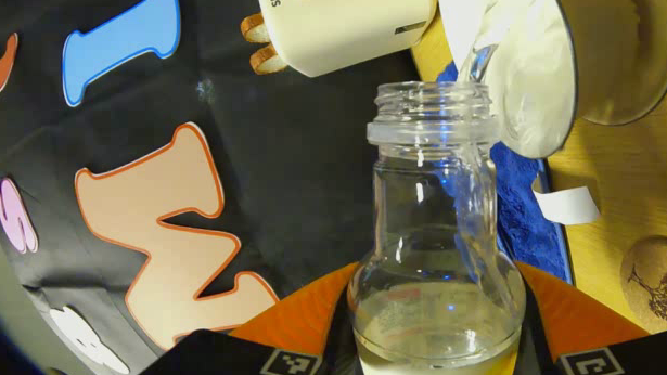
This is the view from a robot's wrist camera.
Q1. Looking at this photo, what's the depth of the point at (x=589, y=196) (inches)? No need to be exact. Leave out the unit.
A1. 7

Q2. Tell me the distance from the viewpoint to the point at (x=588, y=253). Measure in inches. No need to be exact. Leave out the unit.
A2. 8

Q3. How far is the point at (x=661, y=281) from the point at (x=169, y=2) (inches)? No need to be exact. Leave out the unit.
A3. 27

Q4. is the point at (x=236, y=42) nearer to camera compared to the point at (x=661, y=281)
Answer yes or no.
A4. no

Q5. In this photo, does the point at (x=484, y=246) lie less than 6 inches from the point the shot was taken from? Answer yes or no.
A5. yes

